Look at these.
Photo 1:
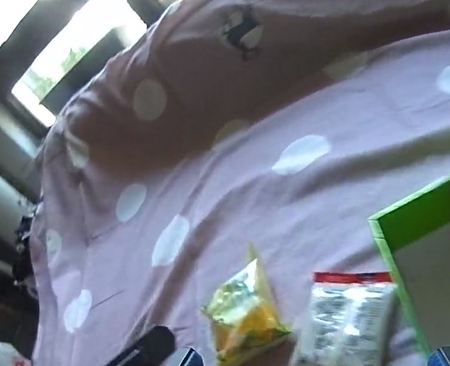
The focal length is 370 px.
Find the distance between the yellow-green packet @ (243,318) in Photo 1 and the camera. around 0.262 m
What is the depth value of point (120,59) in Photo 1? around 0.644 m
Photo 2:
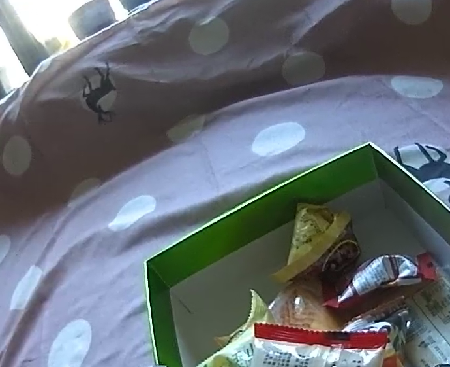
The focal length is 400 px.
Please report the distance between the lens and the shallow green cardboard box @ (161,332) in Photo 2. around 0.252 m
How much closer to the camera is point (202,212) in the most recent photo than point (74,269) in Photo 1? 0.143 m
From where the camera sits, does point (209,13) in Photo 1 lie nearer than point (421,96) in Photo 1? nope
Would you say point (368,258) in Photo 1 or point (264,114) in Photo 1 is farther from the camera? point (264,114) in Photo 1
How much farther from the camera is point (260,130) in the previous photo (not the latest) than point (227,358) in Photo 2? 0.282 m
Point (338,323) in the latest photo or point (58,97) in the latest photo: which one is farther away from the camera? point (58,97) in the latest photo
